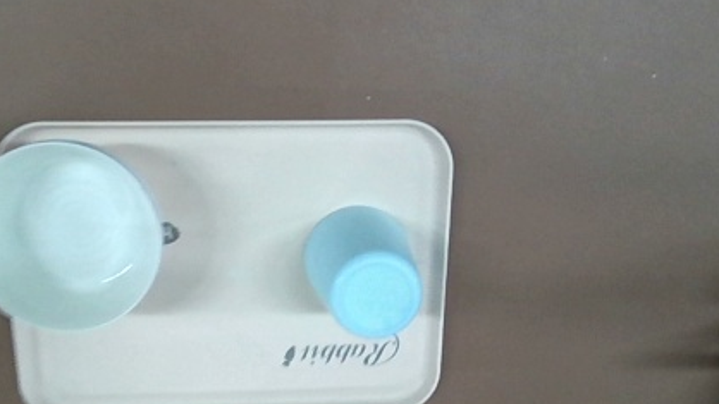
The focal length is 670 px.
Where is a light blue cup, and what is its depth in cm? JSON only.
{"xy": [360, 265], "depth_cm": 38.9}
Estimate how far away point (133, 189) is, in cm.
41.7
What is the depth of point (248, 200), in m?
0.46
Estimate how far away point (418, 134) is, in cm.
45.5
